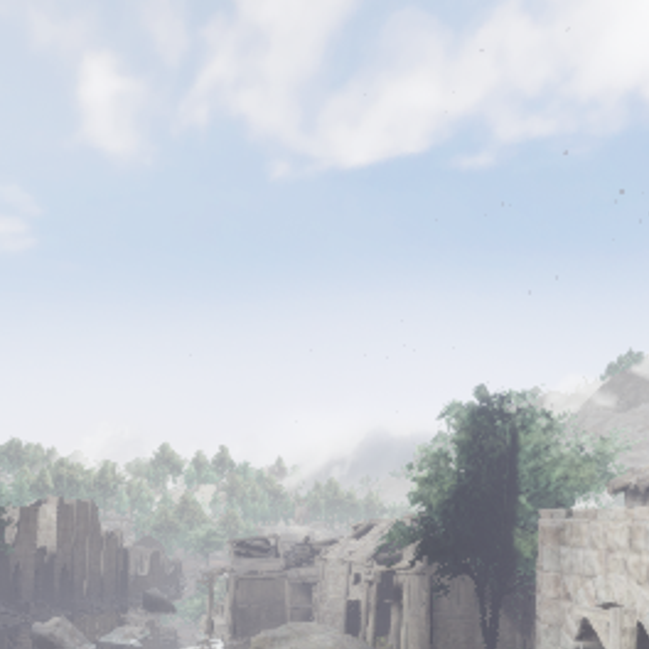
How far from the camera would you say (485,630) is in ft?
116

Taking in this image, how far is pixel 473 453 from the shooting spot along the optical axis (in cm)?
3537

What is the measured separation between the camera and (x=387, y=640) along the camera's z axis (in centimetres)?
5445

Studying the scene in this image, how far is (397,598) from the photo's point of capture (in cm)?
4983

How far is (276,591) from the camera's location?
70506 millimetres

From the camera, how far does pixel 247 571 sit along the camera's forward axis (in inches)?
2787

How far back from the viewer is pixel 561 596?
1854cm
